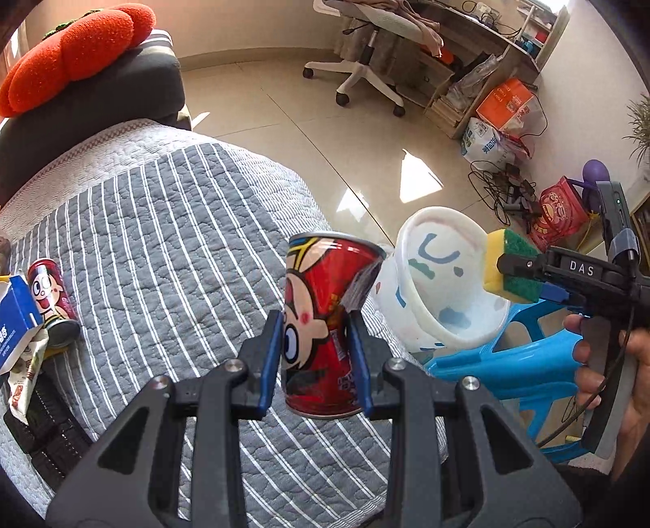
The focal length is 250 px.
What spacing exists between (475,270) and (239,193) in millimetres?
357

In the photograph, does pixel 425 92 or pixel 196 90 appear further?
pixel 425 92

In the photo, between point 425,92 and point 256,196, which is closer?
point 256,196

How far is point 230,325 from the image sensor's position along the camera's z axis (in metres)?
0.218

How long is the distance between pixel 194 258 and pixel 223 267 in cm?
3.3

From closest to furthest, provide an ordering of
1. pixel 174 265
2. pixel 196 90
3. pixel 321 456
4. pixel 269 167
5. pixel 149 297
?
pixel 321 456 < pixel 149 297 < pixel 174 265 < pixel 269 167 < pixel 196 90

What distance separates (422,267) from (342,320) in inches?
14.45

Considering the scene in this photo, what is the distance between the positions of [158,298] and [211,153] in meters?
0.206

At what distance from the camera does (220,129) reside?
747mm

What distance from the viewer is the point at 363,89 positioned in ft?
3.788

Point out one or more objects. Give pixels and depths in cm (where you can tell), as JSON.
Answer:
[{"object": "office chair", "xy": [367, 54], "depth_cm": 94.0}, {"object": "dented red cartoon can", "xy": [325, 321], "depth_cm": 9.8}, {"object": "black tray", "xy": [44, 430]}, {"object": "white bin", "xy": [438, 292], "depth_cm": 40.9}, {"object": "snack wrapper", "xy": [24, 373]}, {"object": "blue box", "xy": [14, 314]}]

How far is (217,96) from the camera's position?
855 mm

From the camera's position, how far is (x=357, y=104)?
1026 mm

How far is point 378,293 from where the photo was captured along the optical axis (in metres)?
0.317

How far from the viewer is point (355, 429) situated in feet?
0.627

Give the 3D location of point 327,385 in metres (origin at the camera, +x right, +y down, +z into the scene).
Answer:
(0.006, 0.054, 0.094)

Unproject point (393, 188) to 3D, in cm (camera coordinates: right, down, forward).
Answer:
(26.4, -22.1, 77.5)

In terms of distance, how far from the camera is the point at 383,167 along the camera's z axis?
82.0 cm
